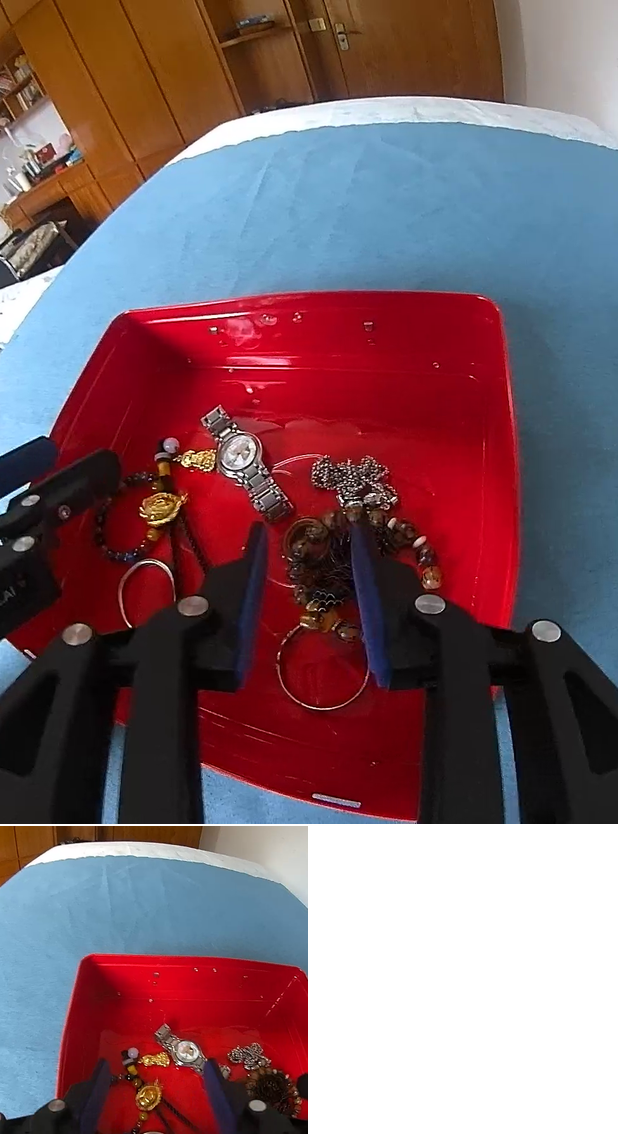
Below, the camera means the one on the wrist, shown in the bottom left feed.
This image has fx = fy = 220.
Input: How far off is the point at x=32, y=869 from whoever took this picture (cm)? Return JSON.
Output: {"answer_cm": 59.0}
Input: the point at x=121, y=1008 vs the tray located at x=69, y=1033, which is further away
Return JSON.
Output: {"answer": "point at x=121, y=1008"}
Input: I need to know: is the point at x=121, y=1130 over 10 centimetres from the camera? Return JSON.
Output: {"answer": true}
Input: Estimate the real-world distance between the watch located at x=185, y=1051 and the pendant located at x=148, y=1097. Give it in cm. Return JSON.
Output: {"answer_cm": 5.9}
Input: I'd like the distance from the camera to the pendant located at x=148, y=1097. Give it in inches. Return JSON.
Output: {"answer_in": 6.9}
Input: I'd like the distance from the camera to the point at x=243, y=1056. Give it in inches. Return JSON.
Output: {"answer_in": 8.4}
